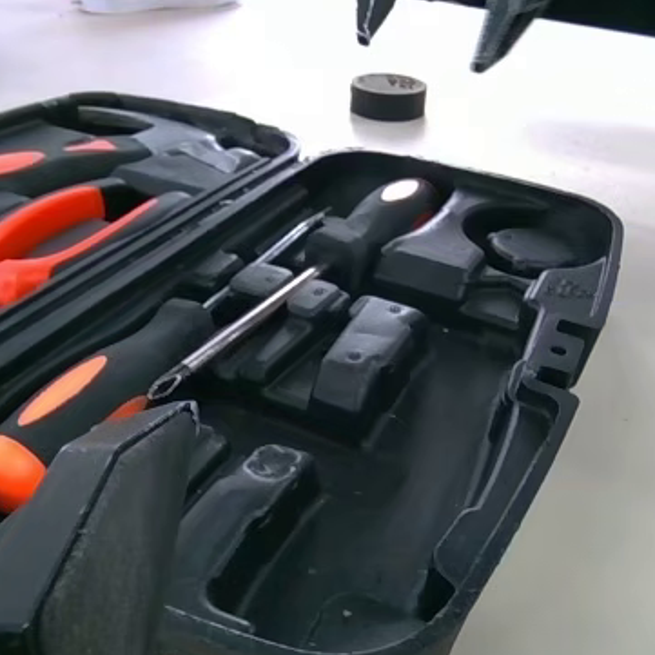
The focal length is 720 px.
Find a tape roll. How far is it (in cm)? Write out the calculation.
Pixel: (391, 93)
Edges: (351, 97), (425, 97)
Apparent span = 425 − 351 = 74 px
Real span ≈ 4.8 cm
Distance from the camera = focal length × real span ÷ apparent span = 720 × 4.8 ÷ 74 = 46.7 cm
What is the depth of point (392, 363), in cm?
21.4
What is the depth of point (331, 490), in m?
0.19
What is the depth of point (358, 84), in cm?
46.7
